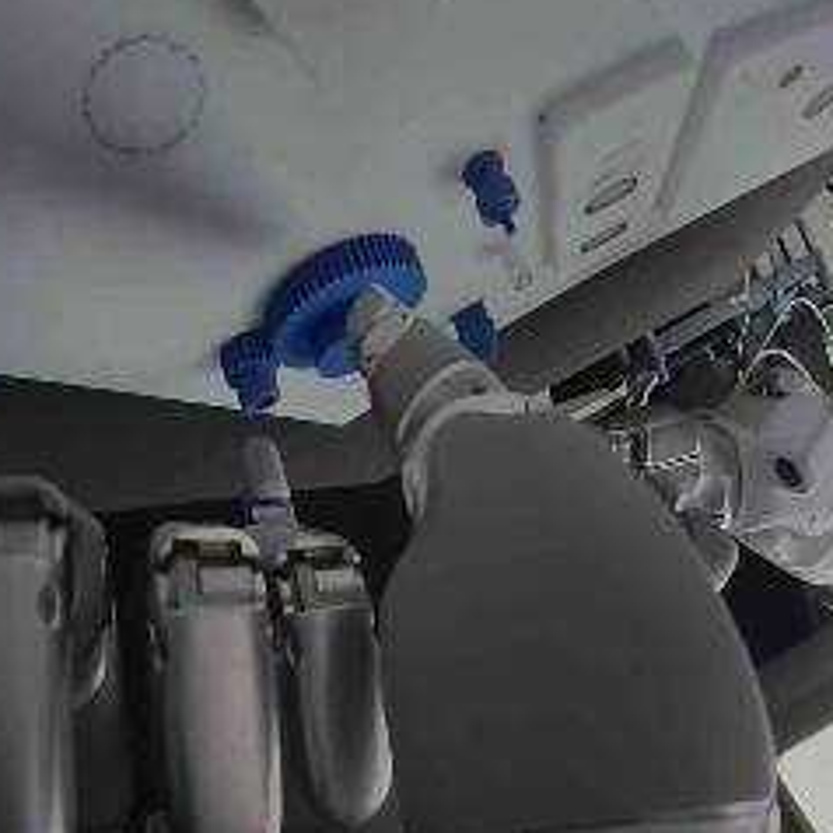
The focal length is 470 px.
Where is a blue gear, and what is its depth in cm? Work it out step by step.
Position in the image: (313, 302)
Endpoints: (280, 361), (402, 240)
Apparent size = sqrt((402 - 280)^2 + (361 - 240)^2) = 172 px
Actual size: about 5.5 cm
Distance = focal length * actual size / apparent size = 470 * 5.5 / 172 = 15.0 cm
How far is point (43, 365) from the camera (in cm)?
11.7
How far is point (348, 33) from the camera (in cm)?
7.3
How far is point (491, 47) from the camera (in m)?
0.09
